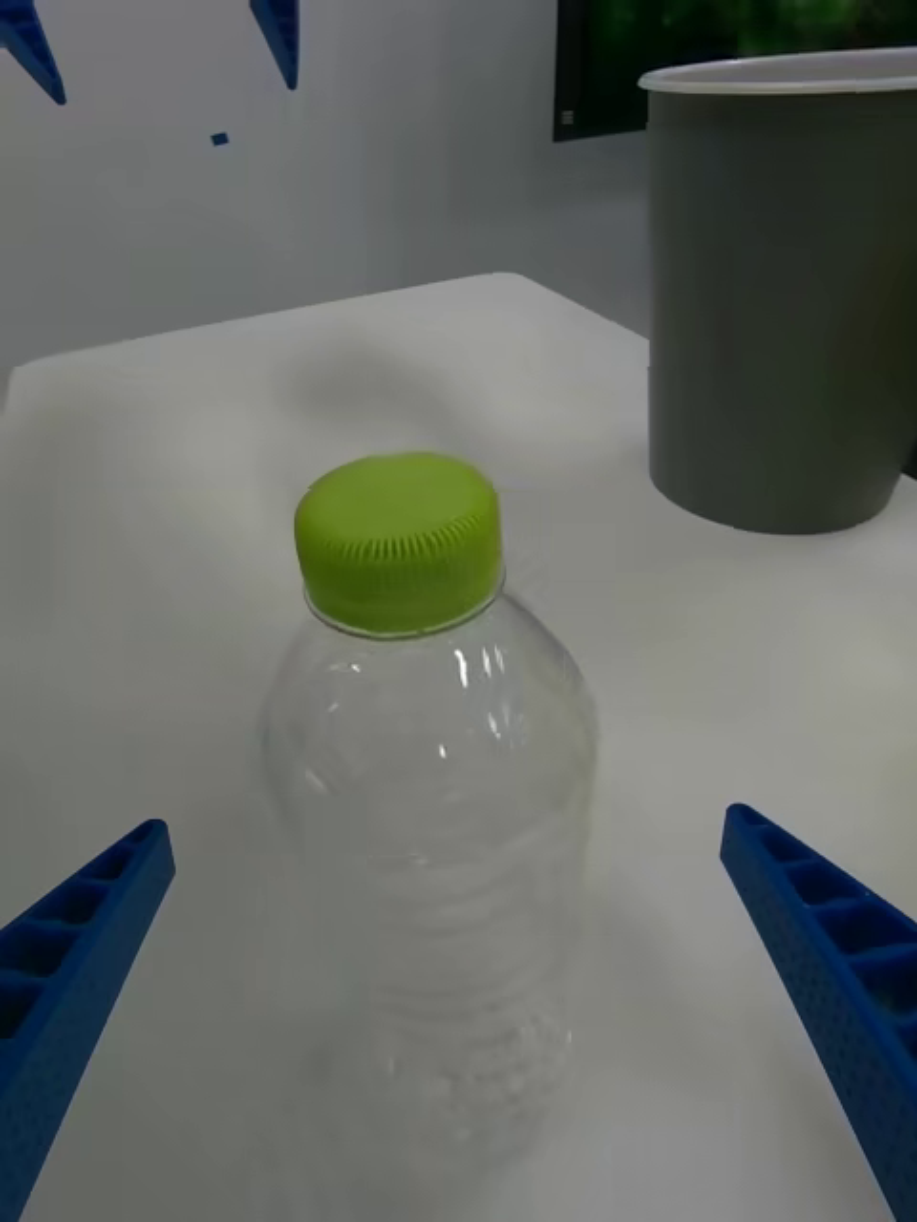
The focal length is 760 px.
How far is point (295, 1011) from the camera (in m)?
0.252
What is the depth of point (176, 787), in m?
0.331
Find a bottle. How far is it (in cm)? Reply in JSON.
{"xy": [434, 774], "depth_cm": 12.0}
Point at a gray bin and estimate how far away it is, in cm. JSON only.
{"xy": [784, 358], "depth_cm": 38.5}
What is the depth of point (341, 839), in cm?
12.8
